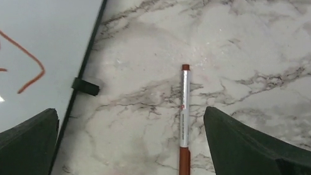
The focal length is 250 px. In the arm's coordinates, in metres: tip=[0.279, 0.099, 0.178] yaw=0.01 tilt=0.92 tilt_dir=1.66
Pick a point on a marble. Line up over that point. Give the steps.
Marble: pixel (158, 127)
Going straight down, the gripper lands at: (149, 102)
Error right in the image ≈ 0.012 m
Error up in the image ≈ -0.031 m
Image right, in the arm's axes = (cos(yaw), sin(yaw)) = (cos(0.01), sin(0.01)) = (1.000, 0.010)
Image up, in the arm's axes = (-sin(yaw), cos(yaw)) = (-0.010, 1.000)
Move = error right * image right + error up * image up = 0.012 * (1.000, 0.010) + (-0.031) * (-0.010, 1.000) = (0.012, -0.031) m
Target = tip + move = (0.279, 0.099) + (0.012, -0.031) = (0.291, 0.068) m
Length of the move = sqrt(0.012^2 + (-0.031)^2) = 0.033 m
Lined up before the move (within 0.02 m)? 0.033 >= 0.02, so no
